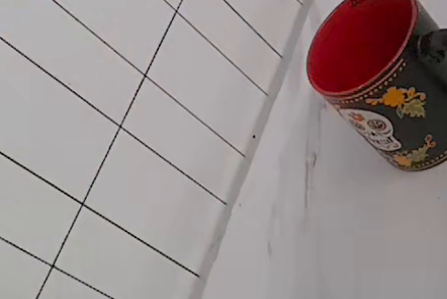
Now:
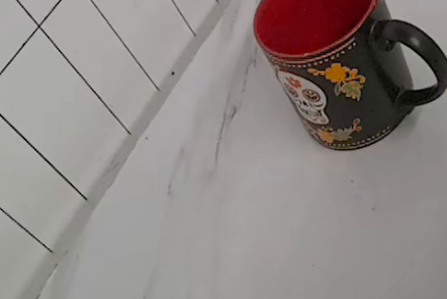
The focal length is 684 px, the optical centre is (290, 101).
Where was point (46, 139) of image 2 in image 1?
[148, 228]
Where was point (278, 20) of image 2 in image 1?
[327, 62]
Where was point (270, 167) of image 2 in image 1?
[358, 203]
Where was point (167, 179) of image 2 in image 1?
[265, 239]
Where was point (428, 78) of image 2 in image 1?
out of view
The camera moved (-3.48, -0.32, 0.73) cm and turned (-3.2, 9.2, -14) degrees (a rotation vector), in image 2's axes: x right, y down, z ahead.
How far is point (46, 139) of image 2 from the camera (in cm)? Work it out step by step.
In image 1: (148, 228)
Lens distortion: small, but non-square pixels can throw off triangulation
Depth by eye ≈ 62.1 cm
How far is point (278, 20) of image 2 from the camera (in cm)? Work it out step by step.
In image 1: (327, 62)
Lens distortion: small, but non-square pixels can throw off triangulation
Depth by eye ≈ 54.2 cm
